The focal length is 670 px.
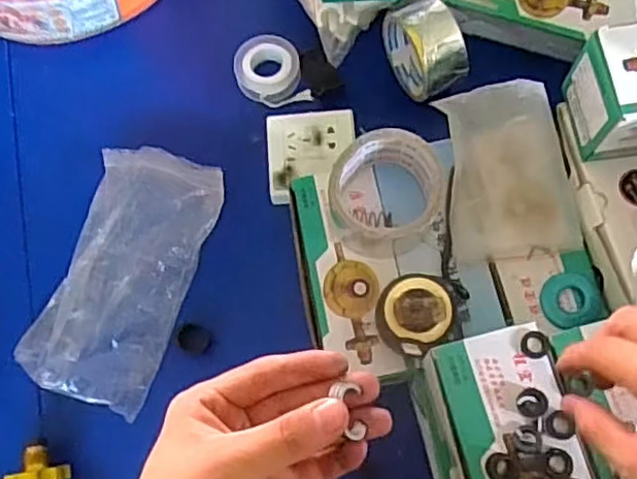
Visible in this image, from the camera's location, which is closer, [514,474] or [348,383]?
[348,383]

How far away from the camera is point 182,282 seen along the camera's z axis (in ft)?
1.993

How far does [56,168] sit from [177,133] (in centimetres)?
12.9

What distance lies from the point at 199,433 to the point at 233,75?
0.465 meters

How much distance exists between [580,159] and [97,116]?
48.1 cm

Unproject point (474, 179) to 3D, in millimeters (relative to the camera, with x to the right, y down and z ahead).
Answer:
(130, -50, 556)

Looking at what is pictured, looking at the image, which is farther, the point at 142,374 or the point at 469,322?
the point at 142,374

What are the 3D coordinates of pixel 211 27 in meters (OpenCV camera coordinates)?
(-0.115, -0.228, 0.715)

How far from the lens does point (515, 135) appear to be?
0.545 m

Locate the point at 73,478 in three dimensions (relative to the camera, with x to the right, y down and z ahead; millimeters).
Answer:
(-208, 203, 566)

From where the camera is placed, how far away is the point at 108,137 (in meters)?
0.697

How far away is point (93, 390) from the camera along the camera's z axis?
0.574m

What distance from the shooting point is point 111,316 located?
590 millimetres

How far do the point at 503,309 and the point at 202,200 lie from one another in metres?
0.280

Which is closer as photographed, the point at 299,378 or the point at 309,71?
the point at 299,378

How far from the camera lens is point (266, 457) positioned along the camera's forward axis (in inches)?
11.82

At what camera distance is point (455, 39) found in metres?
0.614

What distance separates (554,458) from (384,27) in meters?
0.441

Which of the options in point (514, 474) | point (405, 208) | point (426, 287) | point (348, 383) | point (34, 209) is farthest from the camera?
point (34, 209)

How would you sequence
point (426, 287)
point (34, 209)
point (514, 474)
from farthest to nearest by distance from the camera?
1. point (34, 209)
2. point (426, 287)
3. point (514, 474)

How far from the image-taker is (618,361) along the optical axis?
12.53 inches

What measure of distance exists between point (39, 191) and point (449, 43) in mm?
429

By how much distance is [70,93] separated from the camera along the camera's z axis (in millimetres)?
715
